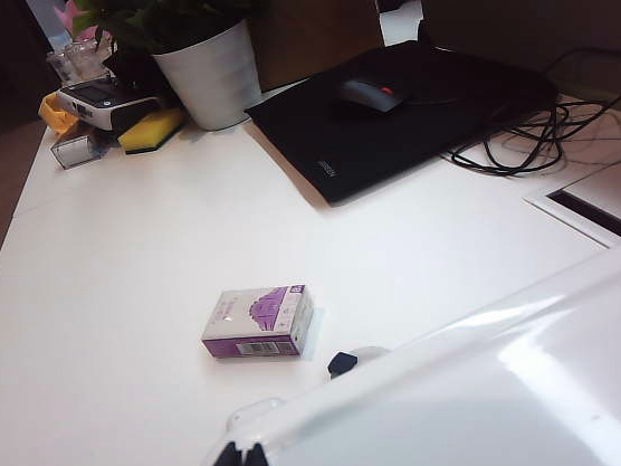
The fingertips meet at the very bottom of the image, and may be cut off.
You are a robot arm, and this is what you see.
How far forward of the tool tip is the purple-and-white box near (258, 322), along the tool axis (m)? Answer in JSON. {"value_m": 0.241}
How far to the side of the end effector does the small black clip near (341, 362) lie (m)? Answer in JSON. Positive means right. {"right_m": 0.037}
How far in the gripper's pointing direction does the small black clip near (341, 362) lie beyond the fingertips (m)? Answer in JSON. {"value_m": 0.196}
